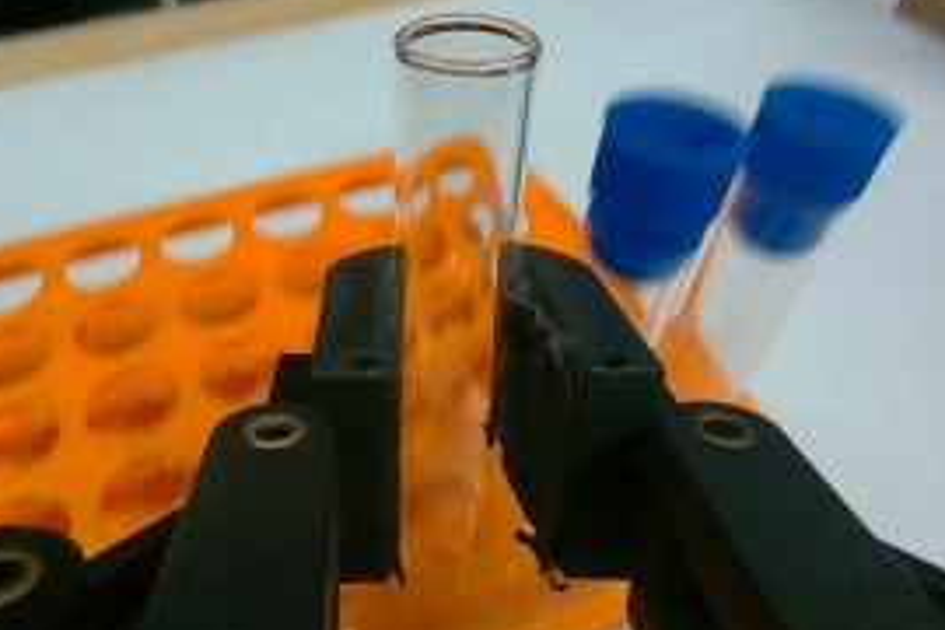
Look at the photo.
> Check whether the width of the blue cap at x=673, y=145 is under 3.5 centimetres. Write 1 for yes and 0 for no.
1
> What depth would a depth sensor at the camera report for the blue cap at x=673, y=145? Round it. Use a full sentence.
In this image, the depth of the blue cap at x=673, y=145 is roughly 9 centimetres.
